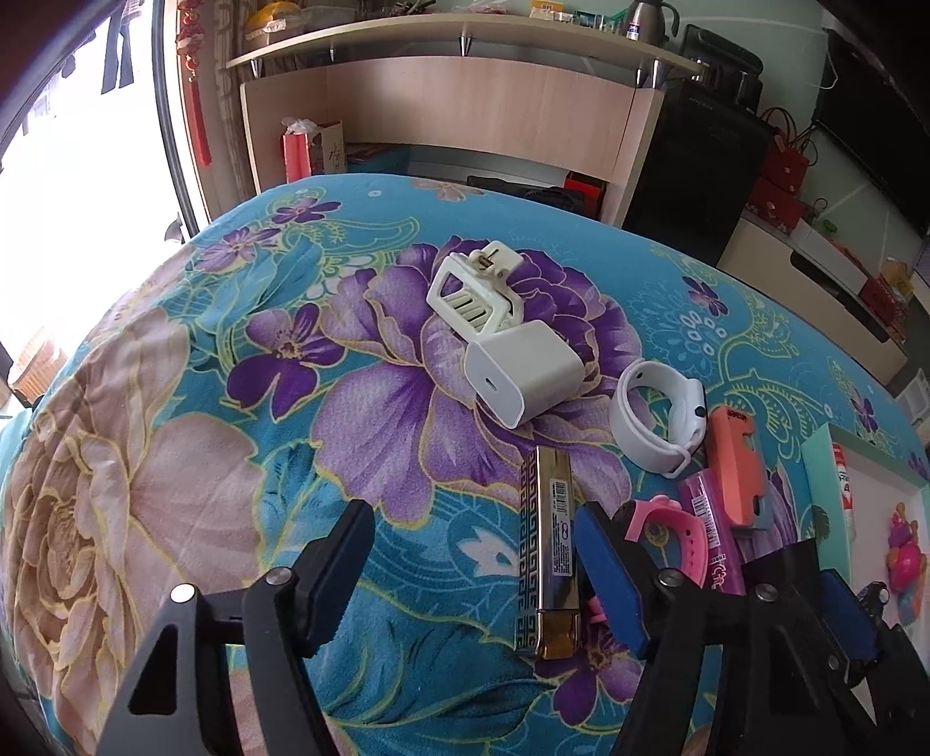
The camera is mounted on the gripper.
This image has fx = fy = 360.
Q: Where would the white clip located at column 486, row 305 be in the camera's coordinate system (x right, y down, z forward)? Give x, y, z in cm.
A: (0.8, -5.5, 18.2)
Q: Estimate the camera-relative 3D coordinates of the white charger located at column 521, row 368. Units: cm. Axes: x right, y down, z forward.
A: (2.2, -1.8, 15.3)
